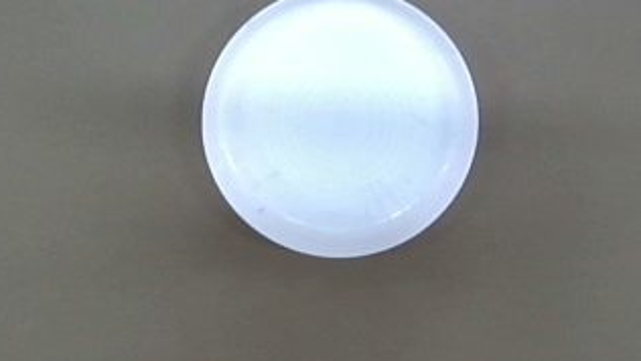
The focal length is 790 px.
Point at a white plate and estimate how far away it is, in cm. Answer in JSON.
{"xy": [339, 108], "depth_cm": 53.3}
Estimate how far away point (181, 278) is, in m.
0.558
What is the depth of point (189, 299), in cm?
56.2
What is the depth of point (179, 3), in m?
0.523
